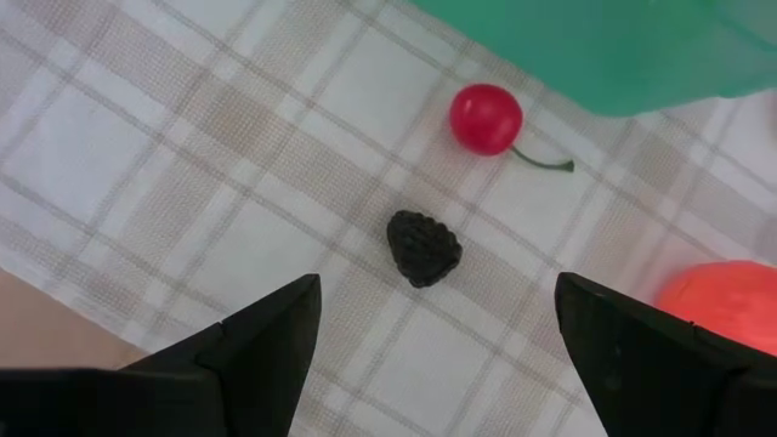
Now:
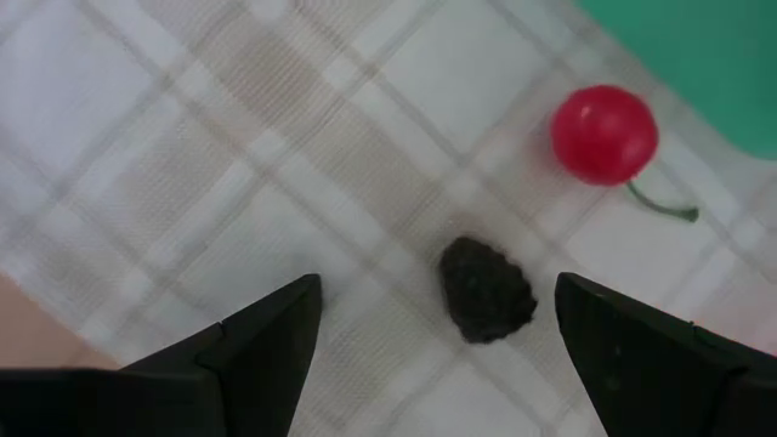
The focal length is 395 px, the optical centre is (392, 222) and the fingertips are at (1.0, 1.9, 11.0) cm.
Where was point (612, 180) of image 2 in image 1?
[496, 151]
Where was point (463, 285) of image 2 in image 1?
[402, 244]
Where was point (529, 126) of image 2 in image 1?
[437, 122]
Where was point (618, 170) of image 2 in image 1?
[499, 143]
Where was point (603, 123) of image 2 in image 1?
[482, 111]
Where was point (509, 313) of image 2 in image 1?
[439, 257]
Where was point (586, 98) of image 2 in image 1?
[467, 95]
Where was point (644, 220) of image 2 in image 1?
[536, 177]
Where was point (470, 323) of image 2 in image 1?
[414, 272]
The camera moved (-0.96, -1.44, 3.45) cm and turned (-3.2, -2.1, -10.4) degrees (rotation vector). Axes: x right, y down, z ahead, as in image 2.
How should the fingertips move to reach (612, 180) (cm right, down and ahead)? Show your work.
Match in image 1: (496, 151)
Lens distortion: small
With the camera's turn undone = (496, 151) rotated by (3.2, 2.1, 10.4) degrees = (526, 149)
Disparity in x = 526 − 612 = -86 px
Pixels from centre = 526 − 392 = 134 px
Depth = (focal length × move right − pixels from centre × move ahead) ÷ disparity = (395 × (-0.96) − 134 × 3.45) ÷ (-86) = (-379.2 − 462.3) ÷ (-86) = -841.5 ÷ (-86) = 9.8 cm
Right of the camera = (x − centre x) × depth ÷ focal length = (612 − 392) × 9.8 ÷ 395 = 5.5 cm
Down from the camera = (y − centre y) × depth ÷ focal length = (180 − 222) × 9.8 ÷ 395 = -1.0 cm
Offset = (right, down, depth) − fingertips = (5.5, -1.0, 9.8) − (1.0, 1.9, 11.0) = (4.5, -2.9, -1.2) cm
Between the fingers? no
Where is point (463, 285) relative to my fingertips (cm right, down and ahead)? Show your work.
Match in image 1: (402, 244)
Lens distortion: small
With the camera's turn undone = (402, 244) rotated by (3.2, 2.1, 10.4) degrees = (414, 225)
Disparity in y = 225 − 285 = -60 px
Pixels from centre = 225 − 222 = 3 px
Depth = (focal length × move down − pixels from centre × move ahead) ÷ disparity = (395 × (-1.44) − 3 × 3.45) ÷ (-60) = (-568.8 − 10.35) ÷ (-60) = -579.15 ÷ (-60) = 9.7 cm
Right of the camera = (x − centre x) × depth ÷ focal length = (463 − 392) × 9.7 ÷ 395 = 1.7 cm
Down from the camera = (y − centre y) × depth ÷ focal length = (285 − 222) × 9.7 ÷ 395 = 1.5 cm
Offset = (right, down, depth) − fingertips = (1.7, 1.5, 9.7) − (1.0, 1.9, 11.0) = (0.7, -0.4, -1.3) cm
Between the fingers? yes
